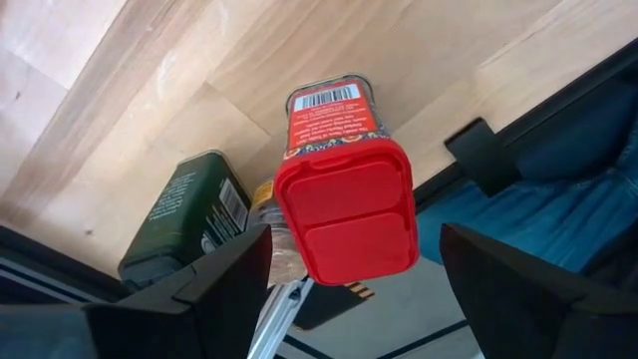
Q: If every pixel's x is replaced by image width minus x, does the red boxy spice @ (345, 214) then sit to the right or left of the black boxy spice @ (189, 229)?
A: left
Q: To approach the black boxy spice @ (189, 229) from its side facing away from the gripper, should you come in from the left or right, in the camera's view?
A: left
